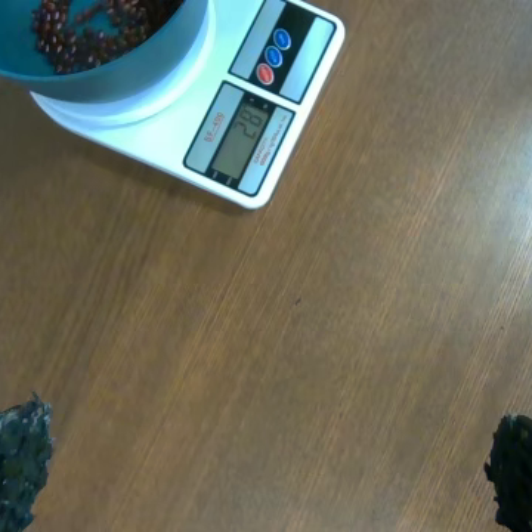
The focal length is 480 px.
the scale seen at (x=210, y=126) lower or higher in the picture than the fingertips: higher
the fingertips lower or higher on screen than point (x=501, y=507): higher
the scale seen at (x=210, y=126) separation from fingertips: 0.273 m
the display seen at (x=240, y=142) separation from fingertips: 0.264 m
